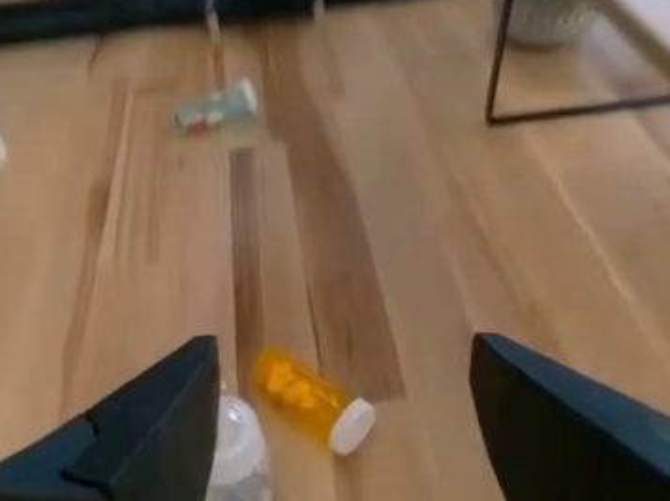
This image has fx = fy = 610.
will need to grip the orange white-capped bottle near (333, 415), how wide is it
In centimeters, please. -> 2.7 centimeters
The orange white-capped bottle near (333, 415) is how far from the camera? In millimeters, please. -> 298 millimeters
